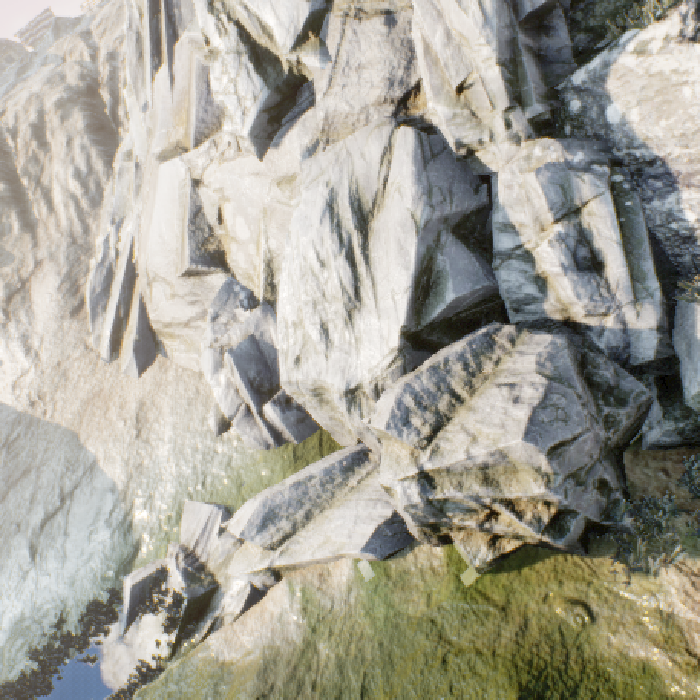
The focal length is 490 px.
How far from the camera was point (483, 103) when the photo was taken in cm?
801

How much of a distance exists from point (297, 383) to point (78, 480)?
10.9 meters

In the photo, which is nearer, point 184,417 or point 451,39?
point 451,39

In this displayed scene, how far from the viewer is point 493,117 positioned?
7.99 meters

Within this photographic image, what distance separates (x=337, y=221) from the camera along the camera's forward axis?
33.6ft

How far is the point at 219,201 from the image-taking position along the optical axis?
14.9 m

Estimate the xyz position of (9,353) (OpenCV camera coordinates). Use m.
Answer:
(-16.11, 0.05, 22.99)

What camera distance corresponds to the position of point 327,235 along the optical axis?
1022cm

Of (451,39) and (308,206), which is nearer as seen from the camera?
(451,39)

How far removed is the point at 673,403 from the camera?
300 inches

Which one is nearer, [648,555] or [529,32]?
[648,555]

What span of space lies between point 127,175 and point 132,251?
467 cm

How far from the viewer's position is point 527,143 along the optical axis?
7887 mm

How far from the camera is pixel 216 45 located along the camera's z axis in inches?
499

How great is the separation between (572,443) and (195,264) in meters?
12.9

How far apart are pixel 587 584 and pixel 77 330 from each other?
2166 cm

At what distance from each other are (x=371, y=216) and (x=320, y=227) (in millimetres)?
1178

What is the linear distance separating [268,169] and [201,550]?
32.9 feet

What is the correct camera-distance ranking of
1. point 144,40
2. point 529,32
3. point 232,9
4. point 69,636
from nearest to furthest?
point 529,32 → point 232,9 → point 69,636 → point 144,40

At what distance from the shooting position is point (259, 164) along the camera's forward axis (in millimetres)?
13399

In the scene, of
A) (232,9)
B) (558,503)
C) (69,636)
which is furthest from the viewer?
(69,636)

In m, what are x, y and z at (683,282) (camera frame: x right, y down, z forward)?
(4.82, -1.01, 7.11)

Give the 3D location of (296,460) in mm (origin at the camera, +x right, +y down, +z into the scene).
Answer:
(-1344, 2672, 12413)
